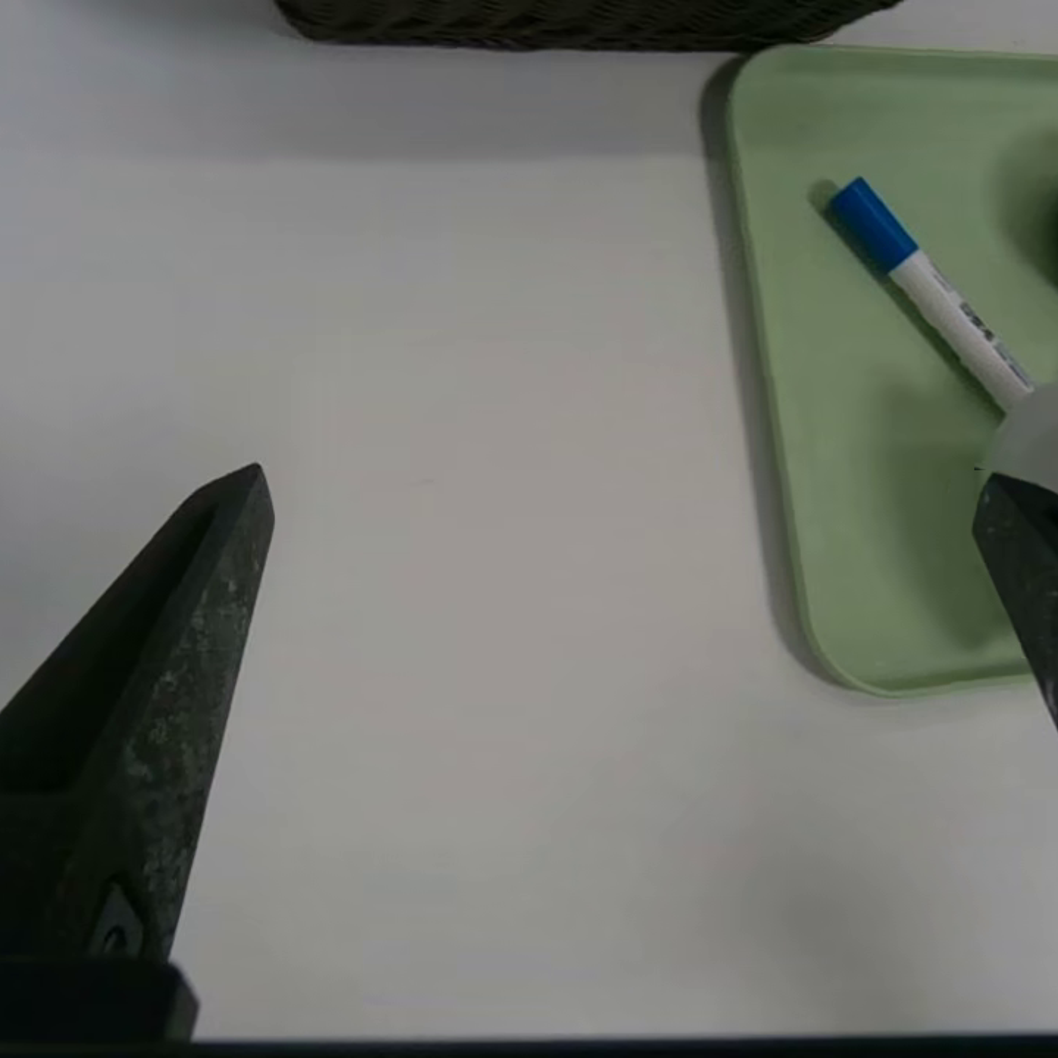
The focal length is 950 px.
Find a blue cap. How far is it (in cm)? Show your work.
Pixel: (861, 210)
Edges: (842, 190), (901, 261)
Apparent span = √((901 - 842)² + (261 - 190)²) = 92 px
Physical span ≈ 3.7 cm
Distance from the camera = focal length · physical span / apparent span = 950 · 3.7 / 92 = 38.2 cm
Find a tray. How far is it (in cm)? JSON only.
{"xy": [972, 130], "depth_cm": 41.2}
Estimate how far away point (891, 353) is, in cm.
38.3
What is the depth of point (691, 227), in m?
0.38
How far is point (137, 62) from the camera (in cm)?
34.6
